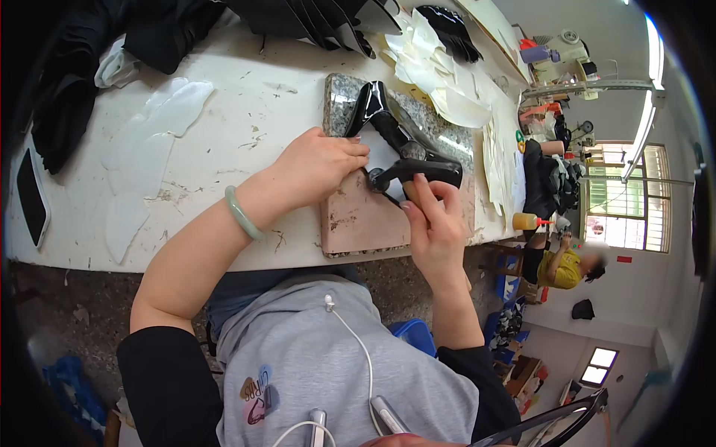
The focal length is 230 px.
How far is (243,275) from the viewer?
0.360 metres

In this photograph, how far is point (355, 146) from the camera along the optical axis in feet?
0.939

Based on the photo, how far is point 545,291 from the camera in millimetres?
2407

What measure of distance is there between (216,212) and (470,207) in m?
0.502

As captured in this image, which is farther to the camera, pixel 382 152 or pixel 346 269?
pixel 346 269

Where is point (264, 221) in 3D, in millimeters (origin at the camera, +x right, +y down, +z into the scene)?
(-93, -2, 212)

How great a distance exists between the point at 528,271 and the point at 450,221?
1942mm

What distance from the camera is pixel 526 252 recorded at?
1579 mm

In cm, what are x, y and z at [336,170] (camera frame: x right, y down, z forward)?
(-2.3, -5.6, 24.0)

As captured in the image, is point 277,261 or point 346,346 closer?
point 346,346

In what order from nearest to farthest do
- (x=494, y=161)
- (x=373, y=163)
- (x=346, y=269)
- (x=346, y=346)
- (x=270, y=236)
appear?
(x=346, y=346) → (x=270, y=236) → (x=373, y=163) → (x=346, y=269) → (x=494, y=161)

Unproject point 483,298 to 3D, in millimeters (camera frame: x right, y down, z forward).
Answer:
(1351, 820, 2143)

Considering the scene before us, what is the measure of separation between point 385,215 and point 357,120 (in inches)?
5.90

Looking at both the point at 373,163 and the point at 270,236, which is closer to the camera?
the point at 270,236

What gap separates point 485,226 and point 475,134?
0.269 meters

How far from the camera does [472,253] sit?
192.5 centimetres

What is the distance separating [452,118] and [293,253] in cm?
39.1

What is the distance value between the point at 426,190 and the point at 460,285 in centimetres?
13.2

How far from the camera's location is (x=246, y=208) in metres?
0.198

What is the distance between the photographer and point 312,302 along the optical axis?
0.337 m

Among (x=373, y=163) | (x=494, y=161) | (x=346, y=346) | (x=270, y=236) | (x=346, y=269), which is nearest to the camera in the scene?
(x=346, y=346)

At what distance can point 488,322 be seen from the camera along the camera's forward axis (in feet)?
7.324

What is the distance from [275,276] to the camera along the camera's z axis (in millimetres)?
380
